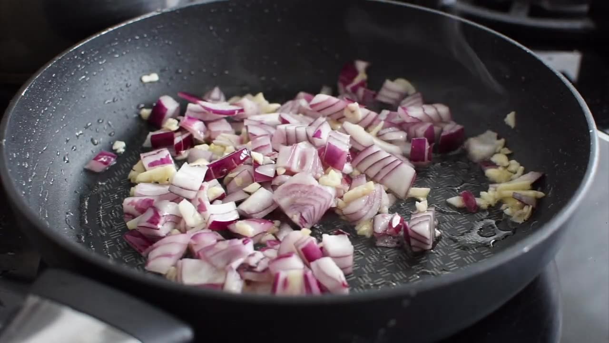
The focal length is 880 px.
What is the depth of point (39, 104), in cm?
37.8
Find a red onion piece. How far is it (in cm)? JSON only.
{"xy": [385, 169], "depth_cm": 38.7}
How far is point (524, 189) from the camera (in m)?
0.376
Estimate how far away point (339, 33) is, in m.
0.450
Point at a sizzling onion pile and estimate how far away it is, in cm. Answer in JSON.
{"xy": [292, 182], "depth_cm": 36.9}
